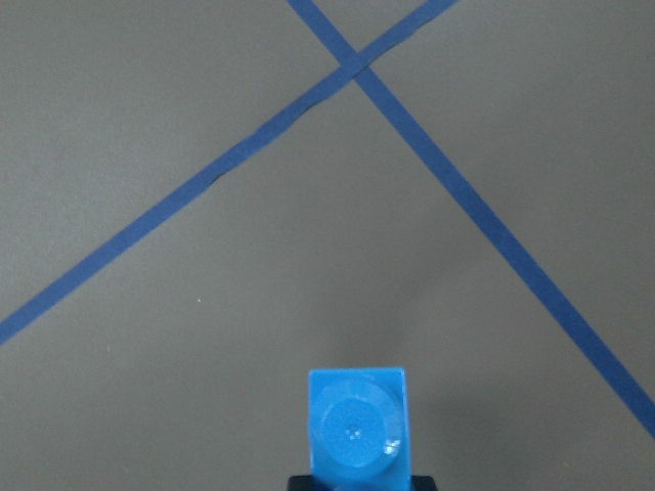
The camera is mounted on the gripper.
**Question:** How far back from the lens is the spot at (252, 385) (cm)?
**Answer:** 22.7 centimetres

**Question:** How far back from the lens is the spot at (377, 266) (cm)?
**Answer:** 22.9 centimetres

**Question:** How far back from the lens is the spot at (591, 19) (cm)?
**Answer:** 23.7 centimetres

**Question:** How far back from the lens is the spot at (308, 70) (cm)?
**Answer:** 24.6 centimetres

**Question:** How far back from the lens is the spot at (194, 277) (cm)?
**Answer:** 23.7 centimetres

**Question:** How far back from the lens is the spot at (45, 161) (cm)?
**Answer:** 25.4 centimetres

